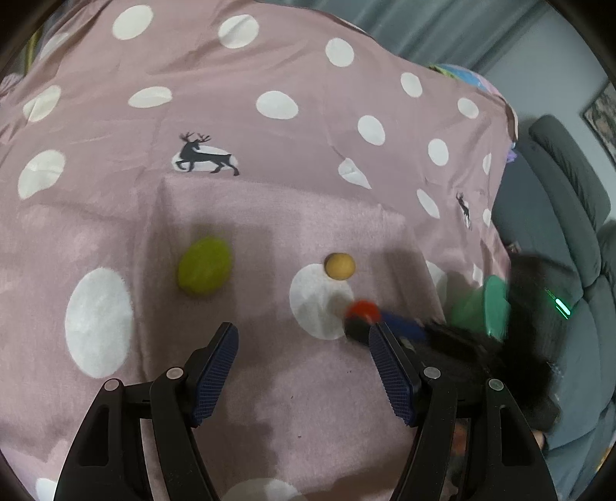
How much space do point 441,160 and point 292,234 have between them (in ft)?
1.60

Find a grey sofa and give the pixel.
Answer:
[570,215]

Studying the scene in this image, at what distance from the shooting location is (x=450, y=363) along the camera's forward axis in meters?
0.11

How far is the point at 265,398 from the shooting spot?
15.0cm

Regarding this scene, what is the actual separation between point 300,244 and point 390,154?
13.06 inches

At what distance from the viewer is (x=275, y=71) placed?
1.011 ft

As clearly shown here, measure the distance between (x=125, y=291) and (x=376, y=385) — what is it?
213 mm

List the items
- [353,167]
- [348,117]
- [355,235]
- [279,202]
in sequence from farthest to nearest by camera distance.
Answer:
[348,117] → [353,167] → [355,235] → [279,202]

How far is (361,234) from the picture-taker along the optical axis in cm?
25.3

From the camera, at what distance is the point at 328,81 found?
347mm

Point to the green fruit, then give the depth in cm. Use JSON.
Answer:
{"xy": [204, 264], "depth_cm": 14.7}

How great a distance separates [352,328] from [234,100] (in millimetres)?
355

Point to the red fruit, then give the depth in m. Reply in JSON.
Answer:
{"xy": [363, 310], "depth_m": 0.174}

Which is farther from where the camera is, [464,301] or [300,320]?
[464,301]

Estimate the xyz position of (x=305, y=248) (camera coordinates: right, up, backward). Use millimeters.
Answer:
(-1, 14, -223)

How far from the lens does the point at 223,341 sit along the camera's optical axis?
9.7 cm

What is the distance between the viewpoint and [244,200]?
193mm

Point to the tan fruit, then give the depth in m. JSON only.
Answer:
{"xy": [340, 266], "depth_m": 0.213}

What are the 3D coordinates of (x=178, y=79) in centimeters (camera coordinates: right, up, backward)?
(-20.3, 29.3, -25.2)

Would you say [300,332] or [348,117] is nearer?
[300,332]

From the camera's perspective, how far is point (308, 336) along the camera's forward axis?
189mm

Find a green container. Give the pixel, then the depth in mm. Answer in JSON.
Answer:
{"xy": [481, 308], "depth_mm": 204}
